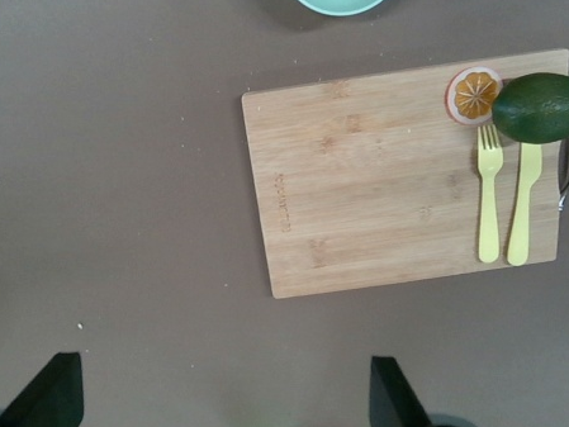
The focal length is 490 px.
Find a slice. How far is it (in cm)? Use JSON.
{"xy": [475, 86], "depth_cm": 48.7}
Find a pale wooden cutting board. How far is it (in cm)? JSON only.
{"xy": [365, 167], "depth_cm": 51.8}
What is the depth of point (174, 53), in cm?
49.2
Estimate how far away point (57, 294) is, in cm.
57.9
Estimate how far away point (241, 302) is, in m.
0.584
